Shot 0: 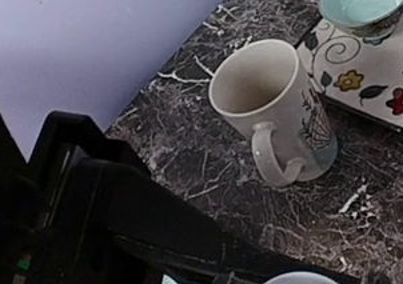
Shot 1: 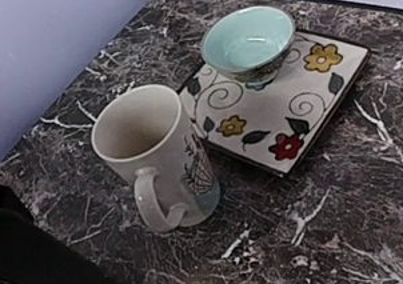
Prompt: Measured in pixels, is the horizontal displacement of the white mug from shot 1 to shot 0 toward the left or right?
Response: right

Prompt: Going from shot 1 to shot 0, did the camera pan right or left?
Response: left

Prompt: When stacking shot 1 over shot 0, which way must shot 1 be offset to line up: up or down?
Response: up

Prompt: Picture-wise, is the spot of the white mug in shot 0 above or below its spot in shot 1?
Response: above

